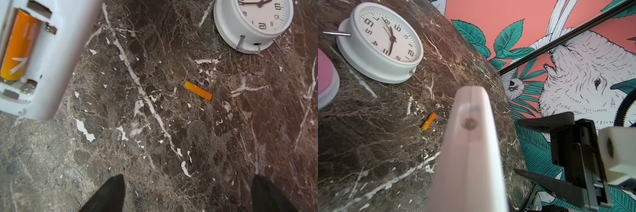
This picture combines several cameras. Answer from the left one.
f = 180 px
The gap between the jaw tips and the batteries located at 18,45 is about 12 cm.
